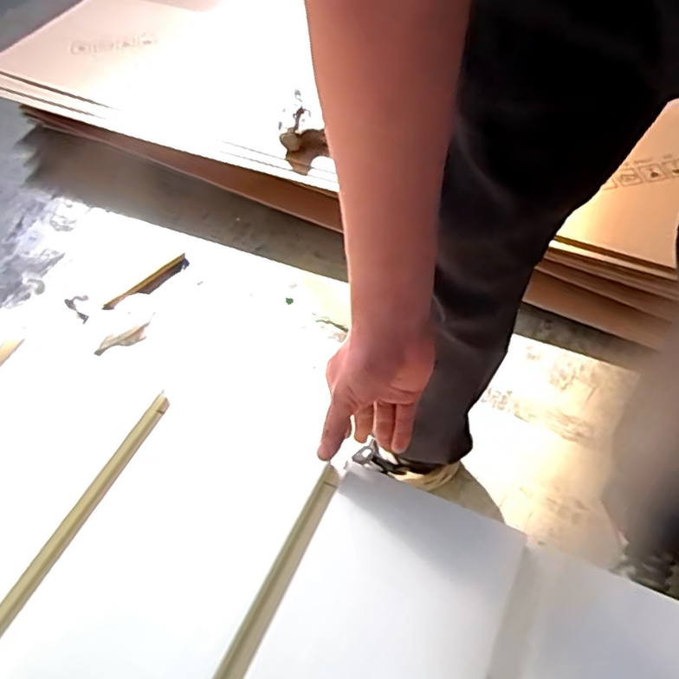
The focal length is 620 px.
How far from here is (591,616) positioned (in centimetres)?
44.2

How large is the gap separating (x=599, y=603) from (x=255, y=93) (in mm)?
1600

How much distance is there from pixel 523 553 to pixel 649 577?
454mm

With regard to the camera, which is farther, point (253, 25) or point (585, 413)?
point (253, 25)

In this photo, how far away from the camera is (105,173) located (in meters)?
1.38

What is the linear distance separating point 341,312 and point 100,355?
44.9 cm

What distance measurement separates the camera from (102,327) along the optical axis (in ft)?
3.75

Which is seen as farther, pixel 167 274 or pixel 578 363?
pixel 167 274

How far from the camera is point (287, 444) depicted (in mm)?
1067

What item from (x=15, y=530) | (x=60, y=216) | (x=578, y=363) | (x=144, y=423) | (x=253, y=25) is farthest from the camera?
(x=253, y=25)

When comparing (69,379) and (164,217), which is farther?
(164,217)

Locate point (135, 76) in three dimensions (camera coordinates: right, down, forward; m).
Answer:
(-0.483, -0.622, 1.464)

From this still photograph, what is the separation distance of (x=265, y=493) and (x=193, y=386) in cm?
24.0

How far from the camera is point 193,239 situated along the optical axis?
127.3cm

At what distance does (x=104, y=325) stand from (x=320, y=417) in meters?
0.44

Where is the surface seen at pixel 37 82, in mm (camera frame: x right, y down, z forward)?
(-676, -575, 1385)

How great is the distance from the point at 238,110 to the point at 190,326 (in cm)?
78.7

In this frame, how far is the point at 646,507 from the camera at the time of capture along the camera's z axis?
805 mm

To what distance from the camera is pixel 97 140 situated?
4.682ft

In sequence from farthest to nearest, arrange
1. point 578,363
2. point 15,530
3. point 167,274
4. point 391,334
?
point 167,274 → point 578,363 → point 15,530 → point 391,334

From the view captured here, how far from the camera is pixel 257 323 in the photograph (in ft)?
3.90

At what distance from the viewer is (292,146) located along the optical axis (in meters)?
1.22

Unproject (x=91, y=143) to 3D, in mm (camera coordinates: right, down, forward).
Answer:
(-572, -452, 1425)
